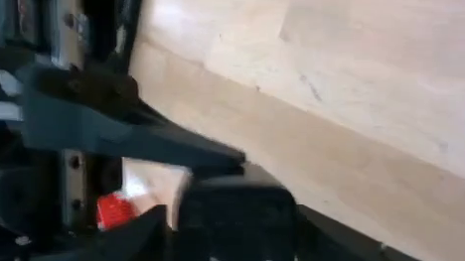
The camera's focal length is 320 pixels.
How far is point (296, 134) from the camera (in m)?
0.262
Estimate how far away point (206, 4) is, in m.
0.363
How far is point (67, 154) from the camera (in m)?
0.141
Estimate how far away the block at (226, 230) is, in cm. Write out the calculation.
True span ~ 3.4 cm
Edge pixels: (176, 229), (293, 233)
Apparent span = sqrt((293 - 176)**2 + (233 - 229)**2) = 117 px
Depth = focal length * true span / apparent span = 320 * 3.4 / 117 = 9.3 cm
